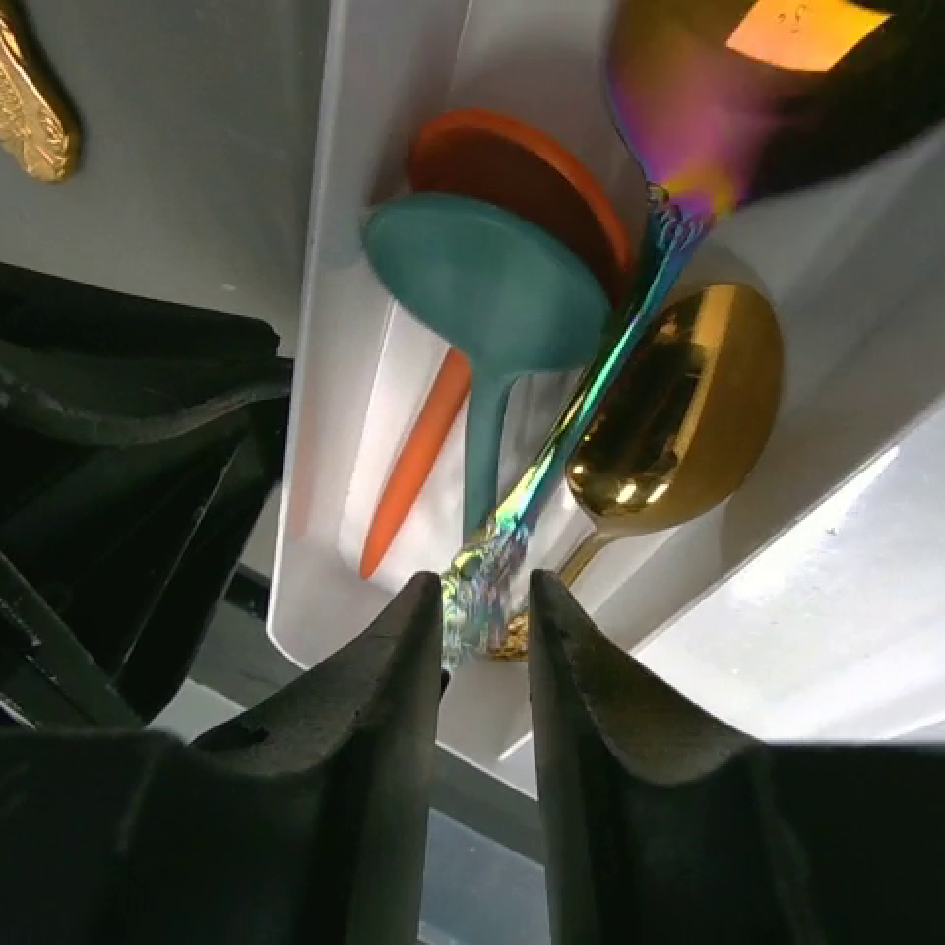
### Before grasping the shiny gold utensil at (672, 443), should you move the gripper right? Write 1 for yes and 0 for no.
1

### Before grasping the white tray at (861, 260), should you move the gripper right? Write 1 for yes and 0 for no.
1

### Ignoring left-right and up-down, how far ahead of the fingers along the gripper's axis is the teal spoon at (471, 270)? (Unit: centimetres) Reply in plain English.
Moving straight along its axis, the tool tip reaches the level of the teal spoon at (471, 270) after 2.3 centimetres.

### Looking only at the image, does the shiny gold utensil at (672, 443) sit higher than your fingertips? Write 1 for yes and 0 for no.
1.

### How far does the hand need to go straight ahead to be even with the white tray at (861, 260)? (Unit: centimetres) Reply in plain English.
The gripper's remaining advance to be level with the white tray at (861, 260) is 1.7 centimetres.

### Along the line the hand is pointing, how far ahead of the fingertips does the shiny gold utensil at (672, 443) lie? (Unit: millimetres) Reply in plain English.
Ignoring sideways offset, the shiny gold utensil at (672, 443) is ahead of the fingertips along the gripper's axis by 11 millimetres.

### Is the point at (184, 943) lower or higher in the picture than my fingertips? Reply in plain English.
In the picture, the point at (184, 943) appears lower than the fingertips.

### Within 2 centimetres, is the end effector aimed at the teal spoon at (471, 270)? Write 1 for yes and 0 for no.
0

